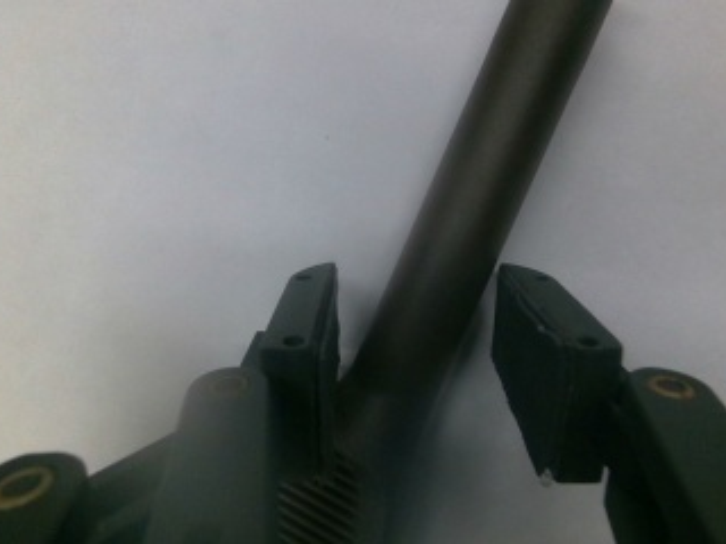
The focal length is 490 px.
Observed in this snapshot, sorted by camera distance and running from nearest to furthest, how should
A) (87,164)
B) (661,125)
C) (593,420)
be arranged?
(593,420)
(661,125)
(87,164)

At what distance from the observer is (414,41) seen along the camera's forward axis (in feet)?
0.372

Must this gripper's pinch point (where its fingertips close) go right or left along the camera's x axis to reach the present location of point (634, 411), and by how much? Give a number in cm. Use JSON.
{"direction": "right", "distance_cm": 2.3}

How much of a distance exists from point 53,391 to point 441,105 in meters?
0.119

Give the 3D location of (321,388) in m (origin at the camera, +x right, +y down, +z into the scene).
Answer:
(-0.006, 0.016, 0.070)

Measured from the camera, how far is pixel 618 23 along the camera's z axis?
10.7cm

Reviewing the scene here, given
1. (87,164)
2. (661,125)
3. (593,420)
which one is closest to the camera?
(593,420)

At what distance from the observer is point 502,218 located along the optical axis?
83 millimetres

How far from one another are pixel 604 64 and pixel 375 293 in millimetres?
72

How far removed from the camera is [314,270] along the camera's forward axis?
9.4 centimetres

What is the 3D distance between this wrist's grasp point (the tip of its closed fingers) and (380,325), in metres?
0.027

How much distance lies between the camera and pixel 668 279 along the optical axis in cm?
10.5

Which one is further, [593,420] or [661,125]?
[661,125]

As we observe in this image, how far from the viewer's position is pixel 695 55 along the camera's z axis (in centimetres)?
10.4

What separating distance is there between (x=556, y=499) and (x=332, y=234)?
7.8cm

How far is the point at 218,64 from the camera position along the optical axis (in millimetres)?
120

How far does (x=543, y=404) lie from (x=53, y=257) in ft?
0.396

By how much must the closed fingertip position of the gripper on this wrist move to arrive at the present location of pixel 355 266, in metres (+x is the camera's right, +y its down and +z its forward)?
(-0.013, -0.008, 0.003)

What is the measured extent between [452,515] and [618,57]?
0.109m

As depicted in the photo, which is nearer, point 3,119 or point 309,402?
point 309,402

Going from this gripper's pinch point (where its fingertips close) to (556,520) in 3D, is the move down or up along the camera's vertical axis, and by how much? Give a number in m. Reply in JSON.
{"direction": "down", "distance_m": 0.049}

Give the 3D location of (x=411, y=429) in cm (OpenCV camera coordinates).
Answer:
(0.9, 2.8, 8.6)

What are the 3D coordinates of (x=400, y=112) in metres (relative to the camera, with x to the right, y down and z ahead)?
(0.009, -0.037, 0.114)

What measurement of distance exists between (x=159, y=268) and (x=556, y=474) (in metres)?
0.098

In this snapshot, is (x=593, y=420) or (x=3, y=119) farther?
(x=3, y=119)

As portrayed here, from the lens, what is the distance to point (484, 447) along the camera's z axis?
11.0 cm

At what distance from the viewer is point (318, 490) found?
84 mm
